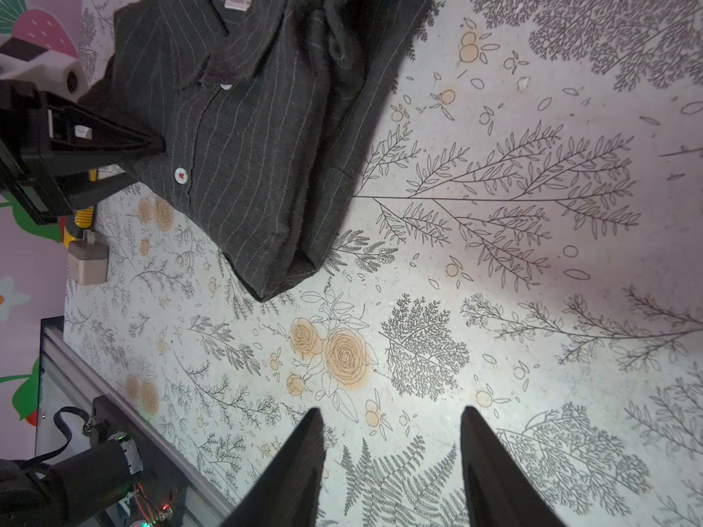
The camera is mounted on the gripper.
1. is the dark charcoal pinstriped cloth shirt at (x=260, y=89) more right than the gripper fingers
(a) Yes
(b) No
(b) No
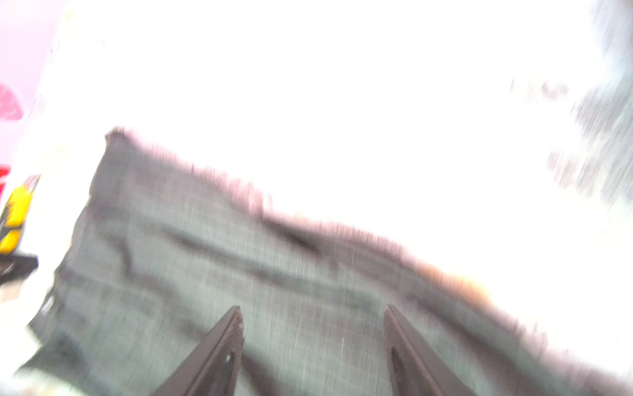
2. is the cloth at (x=108, y=315) more right than the gripper fingers
(a) Yes
(b) No
(b) No
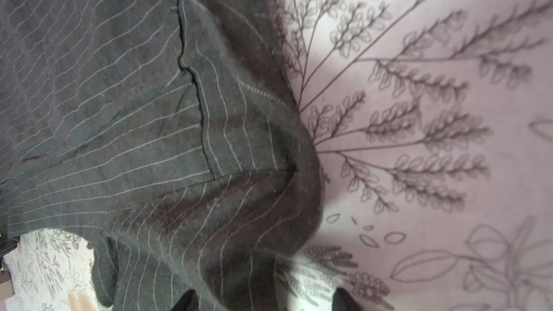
3. is the cloth at (x=140, y=139) more right than the gripper fingers
(a) Yes
(b) No
(b) No
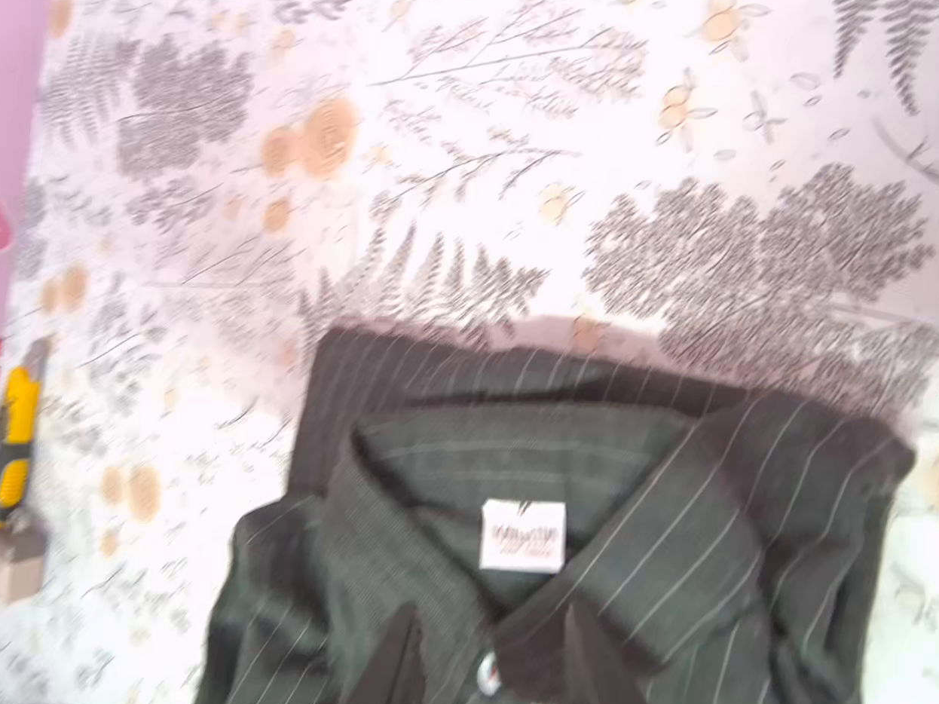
4. is the dark charcoal pinstriped cloth shirt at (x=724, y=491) more right than the gripper fingers
(a) No
(b) Yes
(b) Yes
